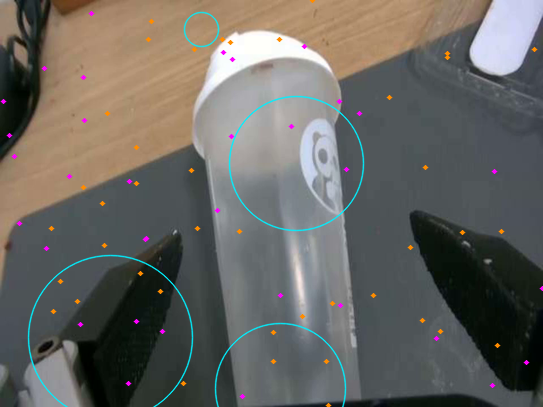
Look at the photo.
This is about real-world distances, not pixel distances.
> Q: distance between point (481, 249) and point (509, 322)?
My estimate is 1.9 centimeters.
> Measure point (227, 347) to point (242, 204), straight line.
Around 9.1 centimeters, point to point.
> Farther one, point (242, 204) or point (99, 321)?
Point (242, 204) sits farther back.
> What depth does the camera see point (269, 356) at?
Somewhere near 13.8 centimeters.
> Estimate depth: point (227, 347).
20.0 centimeters or so.
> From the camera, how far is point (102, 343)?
That's 6.9 centimeters.
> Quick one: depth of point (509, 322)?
It's about 7.2 centimeters away.
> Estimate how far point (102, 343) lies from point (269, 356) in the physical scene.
The distance is about 8.6 centimeters.
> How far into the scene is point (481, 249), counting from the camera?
That's 8.5 centimeters.
